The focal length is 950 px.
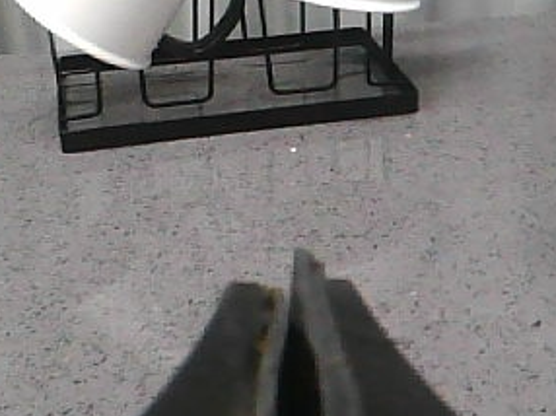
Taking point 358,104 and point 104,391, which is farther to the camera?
point 358,104

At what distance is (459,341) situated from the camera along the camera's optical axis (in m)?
0.413

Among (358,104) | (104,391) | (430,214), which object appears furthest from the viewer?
(358,104)

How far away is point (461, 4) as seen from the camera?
78.0 cm

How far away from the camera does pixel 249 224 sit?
1.645 ft

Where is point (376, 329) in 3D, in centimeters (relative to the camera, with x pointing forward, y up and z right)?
(10.0, -1.3, 1.0)

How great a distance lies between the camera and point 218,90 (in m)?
0.654

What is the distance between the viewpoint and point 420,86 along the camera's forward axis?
2.143ft

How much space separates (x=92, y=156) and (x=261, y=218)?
13.0 cm

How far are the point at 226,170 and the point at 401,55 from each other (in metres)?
0.215

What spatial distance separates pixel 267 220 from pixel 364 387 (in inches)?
16.49

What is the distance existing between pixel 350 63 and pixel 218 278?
0.903 feet

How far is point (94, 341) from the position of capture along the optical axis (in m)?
0.422

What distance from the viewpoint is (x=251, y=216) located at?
1.664 ft

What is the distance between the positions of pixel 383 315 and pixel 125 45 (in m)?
0.215

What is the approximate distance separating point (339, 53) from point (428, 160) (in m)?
0.179

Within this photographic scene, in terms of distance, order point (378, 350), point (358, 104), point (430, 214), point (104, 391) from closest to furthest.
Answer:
point (378, 350)
point (104, 391)
point (430, 214)
point (358, 104)

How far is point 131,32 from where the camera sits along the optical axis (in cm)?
52.5

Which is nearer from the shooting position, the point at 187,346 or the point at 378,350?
the point at 378,350

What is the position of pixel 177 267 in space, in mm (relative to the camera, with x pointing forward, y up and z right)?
(470, -29, -49)

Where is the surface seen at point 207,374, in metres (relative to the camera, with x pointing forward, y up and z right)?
(0.090, -0.015, -0.007)

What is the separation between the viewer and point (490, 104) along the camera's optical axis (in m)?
0.624
